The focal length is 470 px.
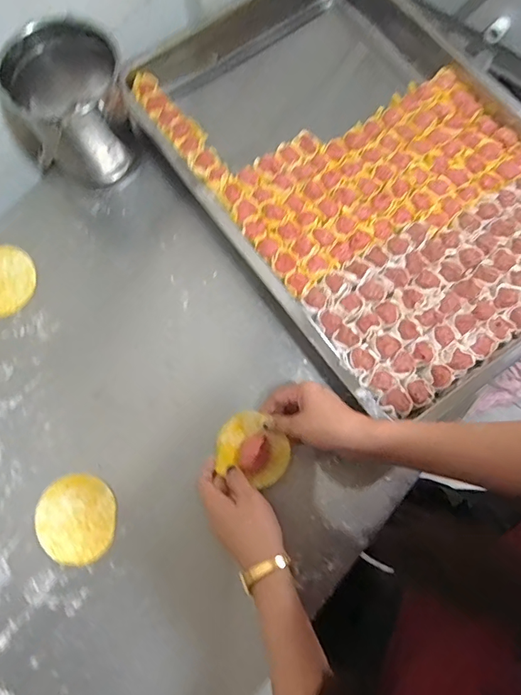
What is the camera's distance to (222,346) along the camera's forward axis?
0.554 meters

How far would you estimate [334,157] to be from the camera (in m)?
0.592

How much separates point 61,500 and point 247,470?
0.676 feet

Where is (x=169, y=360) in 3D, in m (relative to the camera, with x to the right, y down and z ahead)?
(-0.107, 0.016, 0.547)

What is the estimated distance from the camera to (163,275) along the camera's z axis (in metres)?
0.580

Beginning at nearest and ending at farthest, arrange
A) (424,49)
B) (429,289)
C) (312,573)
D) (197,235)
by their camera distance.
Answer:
(312,573)
(429,289)
(197,235)
(424,49)

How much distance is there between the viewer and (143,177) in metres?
0.622

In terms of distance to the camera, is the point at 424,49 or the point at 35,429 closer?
the point at 35,429

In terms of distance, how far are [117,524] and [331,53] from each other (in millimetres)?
692

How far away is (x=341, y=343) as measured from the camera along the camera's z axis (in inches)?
20.41

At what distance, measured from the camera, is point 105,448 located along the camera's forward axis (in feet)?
1.671

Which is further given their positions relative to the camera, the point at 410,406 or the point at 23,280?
the point at 23,280

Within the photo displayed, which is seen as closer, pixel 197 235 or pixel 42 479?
pixel 42 479

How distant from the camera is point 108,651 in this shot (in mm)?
456

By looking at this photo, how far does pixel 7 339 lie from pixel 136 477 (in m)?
0.233

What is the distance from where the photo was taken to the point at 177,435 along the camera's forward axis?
1.716 ft

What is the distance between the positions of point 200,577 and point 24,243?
18.06 inches

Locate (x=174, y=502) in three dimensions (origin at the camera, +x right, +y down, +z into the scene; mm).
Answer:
(-94, 170, 503)

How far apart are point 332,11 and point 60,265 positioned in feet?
1.687

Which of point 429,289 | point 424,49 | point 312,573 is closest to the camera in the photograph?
point 312,573

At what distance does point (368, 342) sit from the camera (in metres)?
0.525

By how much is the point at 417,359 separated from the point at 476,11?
55.5cm

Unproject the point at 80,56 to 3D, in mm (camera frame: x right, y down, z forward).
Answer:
(-203, -327, 534)
